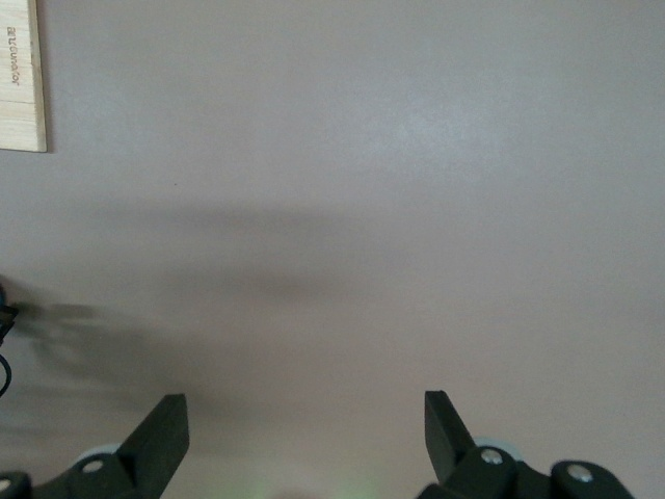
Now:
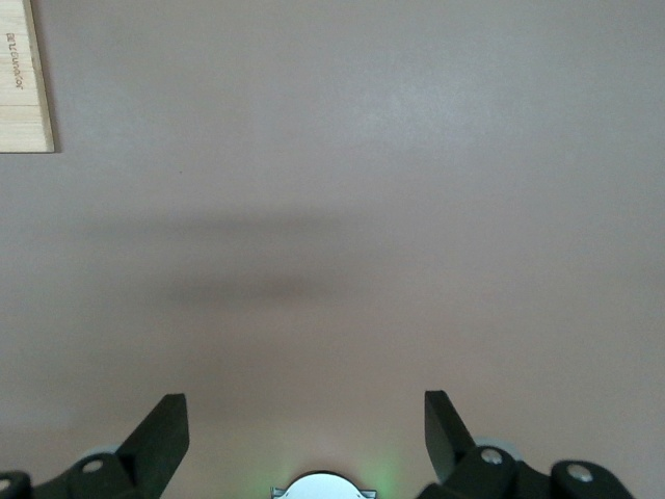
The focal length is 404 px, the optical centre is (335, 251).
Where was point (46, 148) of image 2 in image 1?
[37, 147]
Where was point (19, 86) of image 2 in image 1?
[15, 82]
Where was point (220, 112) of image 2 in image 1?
[222, 127]
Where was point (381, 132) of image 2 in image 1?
[386, 162]
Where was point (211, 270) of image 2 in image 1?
[198, 288]
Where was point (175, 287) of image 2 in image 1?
[159, 301]
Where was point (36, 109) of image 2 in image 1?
[31, 107]
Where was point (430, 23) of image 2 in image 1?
[445, 56]
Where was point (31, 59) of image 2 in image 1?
[31, 56]
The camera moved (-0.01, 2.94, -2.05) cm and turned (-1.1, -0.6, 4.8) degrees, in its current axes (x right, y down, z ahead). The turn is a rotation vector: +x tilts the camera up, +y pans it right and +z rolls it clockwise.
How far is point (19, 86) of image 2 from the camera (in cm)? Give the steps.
Same point in image 1: (15, 82)
Lens distortion: small
Without the rotation = (15, 82) rotated by (1.1, 0.6, -4.8) degrees = (6, 102)
Parallax in y = 102 - 86 = 16 px
Pixels from centre = 102 - 251 = -149 px
Depth = (focal length · move down - pixels from centre · move ahead) / parallax = (404 · 2.94 - (-149) · (-2.05)) / 16 = (1187.76 - 305.45) / 16 = 882.31 / 16 = 55.1 cm
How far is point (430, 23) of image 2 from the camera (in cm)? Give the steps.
Same point in image 1: (445, 56)
Lens distortion: small
Without the rotation = (445, 56) rotated by (1.1, 0.6, -4.8) degrees = (433, 37)
Parallax in y = 37 - 23 = 14 px
Pixels from centre = 37 - 251 = -214 px
Depth = (focal length · move down - pixels from centre · move ahead) / parallax = (404 · 2.94 - (-214) · (-2.05)) / 14 = (1187.76 - 438.7) / 14 = 749.06 / 14 = 53.5 cm
